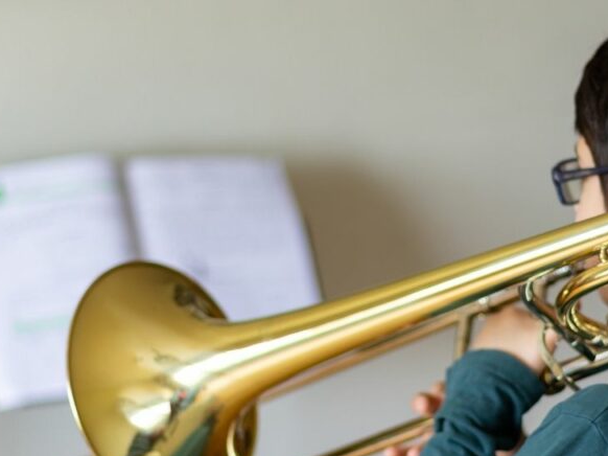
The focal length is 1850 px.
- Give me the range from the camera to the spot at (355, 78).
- 2.45 m
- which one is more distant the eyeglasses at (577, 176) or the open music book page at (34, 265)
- the open music book page
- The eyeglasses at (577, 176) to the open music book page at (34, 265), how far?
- 0.79 m
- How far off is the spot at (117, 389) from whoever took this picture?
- 1.73 m
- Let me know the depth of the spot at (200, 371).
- 1.72 m
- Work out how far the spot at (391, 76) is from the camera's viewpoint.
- 2.47 m
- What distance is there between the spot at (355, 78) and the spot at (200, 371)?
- 0.82 m
